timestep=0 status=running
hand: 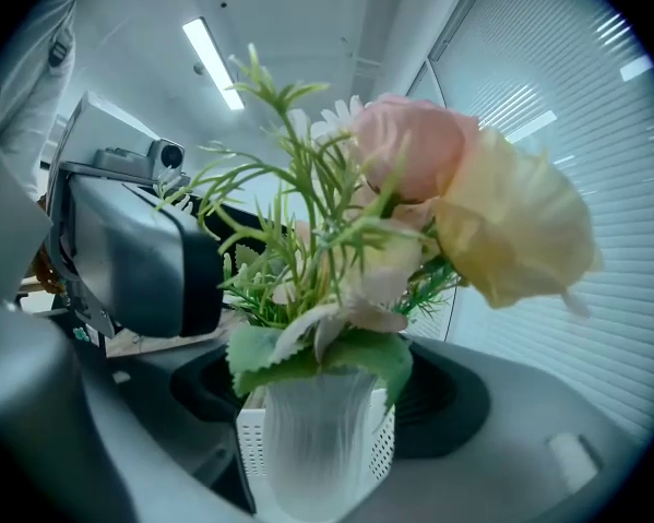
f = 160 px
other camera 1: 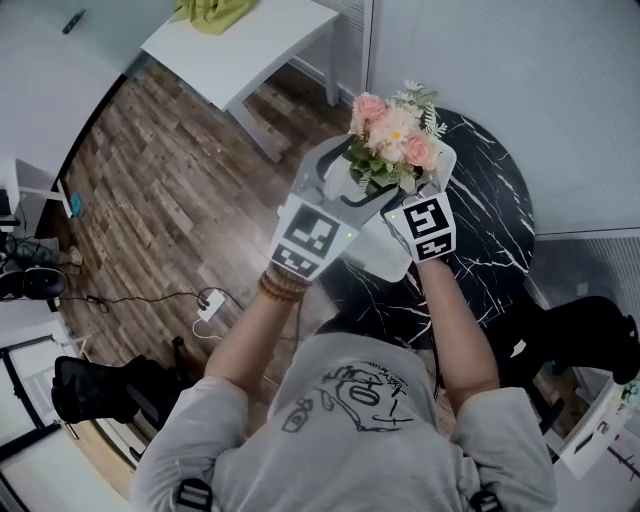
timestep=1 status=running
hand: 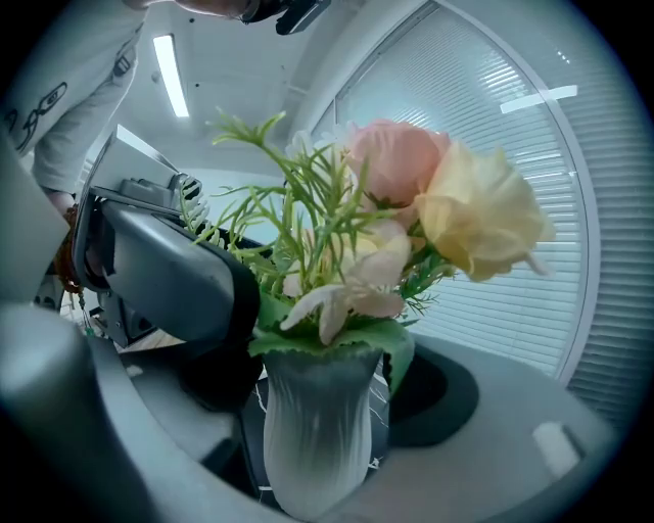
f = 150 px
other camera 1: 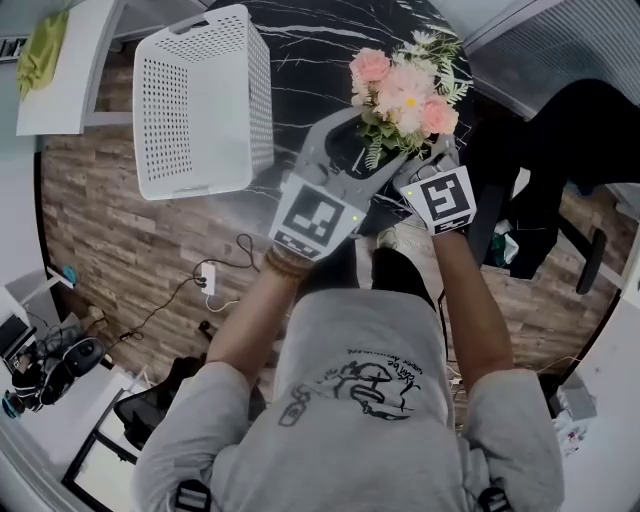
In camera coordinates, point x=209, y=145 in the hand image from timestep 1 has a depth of 2.20 meters.
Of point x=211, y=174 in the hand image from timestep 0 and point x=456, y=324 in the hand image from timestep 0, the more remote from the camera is point x=211, y=174 in the hand image from timestep 0.
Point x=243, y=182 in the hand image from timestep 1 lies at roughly 2.57 meters from the camera.
